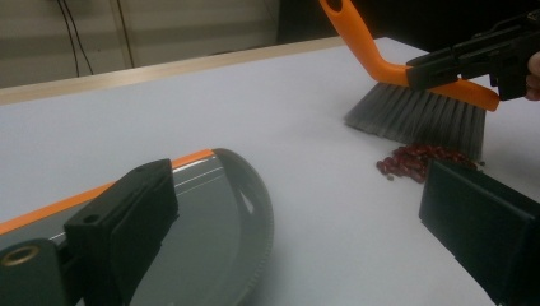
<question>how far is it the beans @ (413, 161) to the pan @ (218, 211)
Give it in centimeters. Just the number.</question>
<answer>19.4</answer>
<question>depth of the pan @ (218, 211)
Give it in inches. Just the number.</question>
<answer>8.3</answer>
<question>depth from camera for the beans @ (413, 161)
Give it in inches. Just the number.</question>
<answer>10.7</answer>
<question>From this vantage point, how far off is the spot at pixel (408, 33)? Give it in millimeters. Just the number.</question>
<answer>964</answer>
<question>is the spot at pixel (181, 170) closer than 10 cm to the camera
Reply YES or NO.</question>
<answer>NO</answer>
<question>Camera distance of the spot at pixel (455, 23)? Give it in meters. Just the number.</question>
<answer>0.838</answer>
